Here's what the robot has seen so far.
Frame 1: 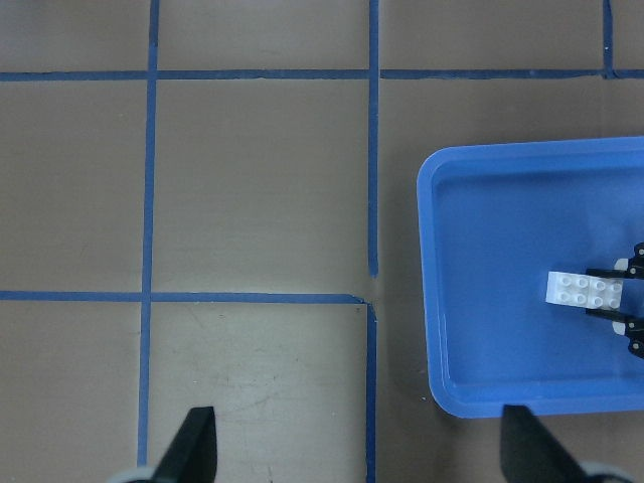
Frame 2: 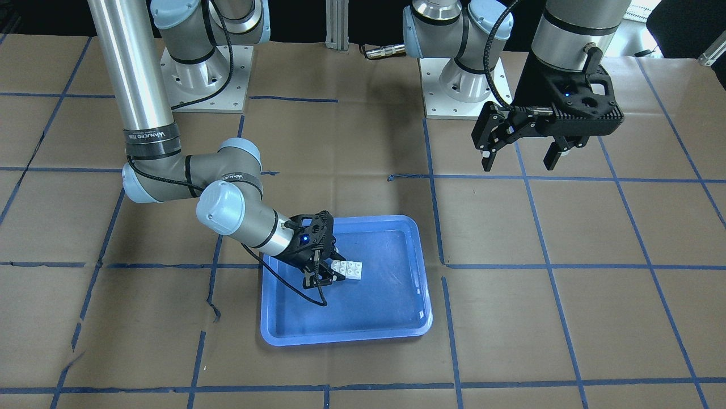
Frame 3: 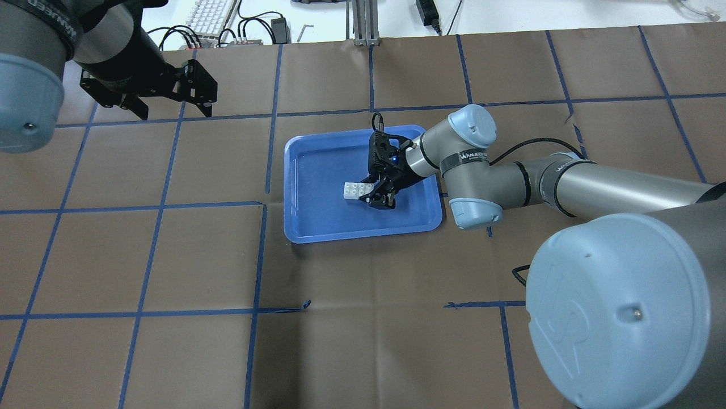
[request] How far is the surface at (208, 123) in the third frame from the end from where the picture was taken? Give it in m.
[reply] 0.506m
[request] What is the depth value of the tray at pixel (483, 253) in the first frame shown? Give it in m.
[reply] 0.487m
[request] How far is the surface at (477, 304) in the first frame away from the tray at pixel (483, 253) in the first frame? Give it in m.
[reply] 0.054m
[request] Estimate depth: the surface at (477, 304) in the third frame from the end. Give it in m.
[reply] 0.486m
